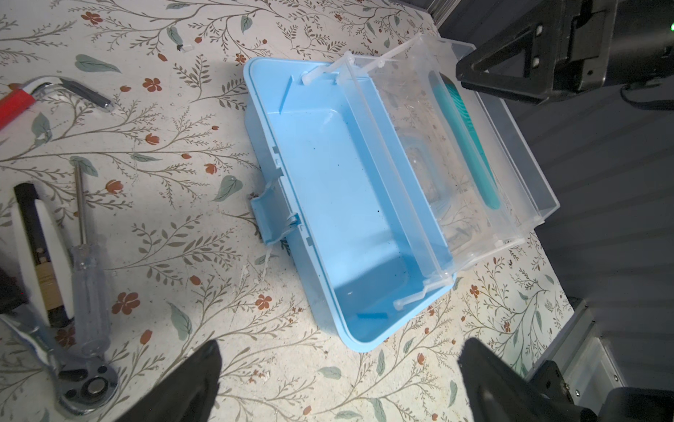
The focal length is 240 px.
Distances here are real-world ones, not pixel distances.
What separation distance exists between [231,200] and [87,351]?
0.145 metres

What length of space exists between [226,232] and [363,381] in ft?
0.660

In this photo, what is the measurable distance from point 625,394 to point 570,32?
1.193 feet

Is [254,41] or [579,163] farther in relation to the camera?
[579,163]

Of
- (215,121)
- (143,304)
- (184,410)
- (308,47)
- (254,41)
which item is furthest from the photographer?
(308,47)

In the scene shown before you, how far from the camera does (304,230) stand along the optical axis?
201 millimetres

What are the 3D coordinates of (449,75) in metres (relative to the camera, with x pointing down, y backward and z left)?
(-0.149, -0.287, -0.134)

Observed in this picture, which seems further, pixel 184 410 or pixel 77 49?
pixel 77 49

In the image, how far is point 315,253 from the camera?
199 mm

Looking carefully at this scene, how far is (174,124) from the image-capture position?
25.4cm

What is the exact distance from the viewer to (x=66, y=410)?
15.2 centimetres

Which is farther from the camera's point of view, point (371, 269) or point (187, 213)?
point (371, 269)

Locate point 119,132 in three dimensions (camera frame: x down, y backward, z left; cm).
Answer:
(-6.7, -23.0, 20.1)

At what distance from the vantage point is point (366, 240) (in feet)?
1.017

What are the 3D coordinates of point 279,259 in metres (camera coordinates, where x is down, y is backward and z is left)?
(0.047, -0.257, 0.060)

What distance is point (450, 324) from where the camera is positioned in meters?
0.329

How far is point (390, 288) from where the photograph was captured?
0.991 feet

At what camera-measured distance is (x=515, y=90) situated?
212 mm

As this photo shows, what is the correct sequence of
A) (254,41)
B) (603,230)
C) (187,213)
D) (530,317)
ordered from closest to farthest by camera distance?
(187,213)
(254,41)
(530,317)
(603,230)

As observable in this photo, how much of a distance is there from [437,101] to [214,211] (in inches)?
10.32

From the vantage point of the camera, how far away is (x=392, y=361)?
0.905 feet

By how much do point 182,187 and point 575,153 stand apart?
2.199ft

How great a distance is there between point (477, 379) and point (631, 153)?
589 mm
